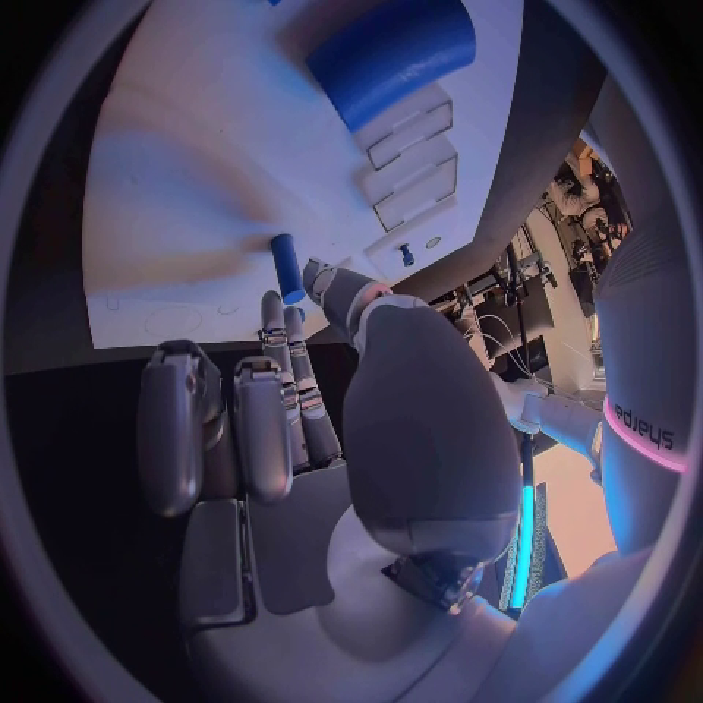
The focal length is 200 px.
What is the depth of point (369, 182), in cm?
11.7
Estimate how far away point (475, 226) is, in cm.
23.4
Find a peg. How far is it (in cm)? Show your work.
Position in the image: (286, 270)
Opposite edges: (279, 234), (295, 303)
Apparent span = sqrt((295 - 279)^2 + (303 - 234)^2) = 71 px
True span ≈ 4.3 cm
Distance from the camera = focal length * true span / apparent span = 200 * 4.3 / 71 = 12.1 cm
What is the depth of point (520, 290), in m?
0.622
